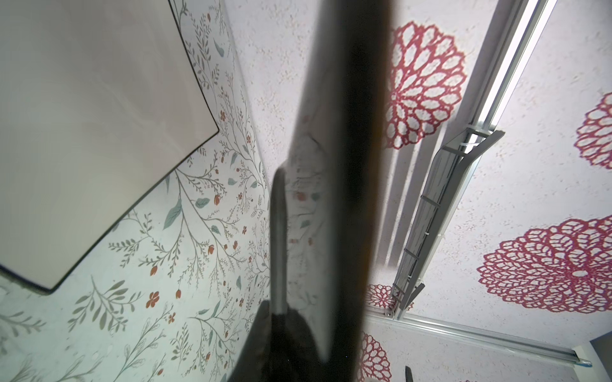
How far does the half-hidden cream plate seen at x=99, y=132 lie from the point of view of this shot in inches? Answer: 6.0
From the camera's point of view, is the spot at pixel x=470, y=156 more than 5.1 in away? Answer yes or no. Answer: yes
distance from camera to the spot at pixel x=163, y=33 in inches? Answer: 7.9
Please report the distance between the lens and the spot at pixel x=177, y=106. In inches, please. Answer: 8.5
is the camera less than 10 in away from the spot at pixel x=36, y=75
Answer yes or no. Answer: yes
Camera distance of the spot at pixel x=543, y=54 in inches? Answer: 12.1
How much more distant from the viewpoint is the spot at pixel x=251, y=280 than the spot at pixel x=228, y=299 in inches? Answer: 3.6
Length of the straight line joining the spot at pixel x=177, y=106 and the half-hidden cream plate seen at x=99, y=132 in inches? Answer: 3.1
